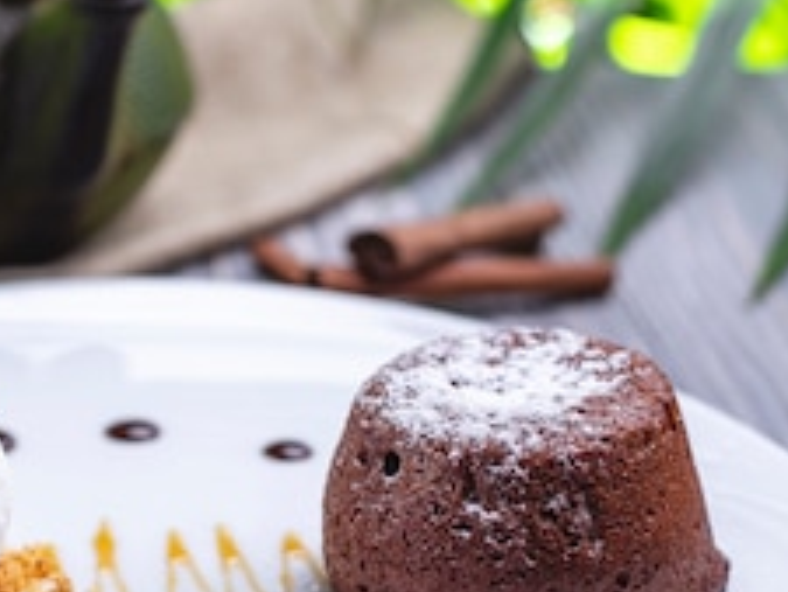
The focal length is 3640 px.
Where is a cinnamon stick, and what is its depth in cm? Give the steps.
Location: (446, 274)
Edges: (257, 264), (611, 281)
Size in the image = sqrt((611 - 257)**2 + (281 - 264)**2) = 354 px
Real size ~ 8.5 cm
Distance from the camera = focal length * real size / size in the image = 3640 * 8.5 / 354 = 87.4 cm
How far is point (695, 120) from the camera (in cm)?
81.6
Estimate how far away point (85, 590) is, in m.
0.704
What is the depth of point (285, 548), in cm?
71.8
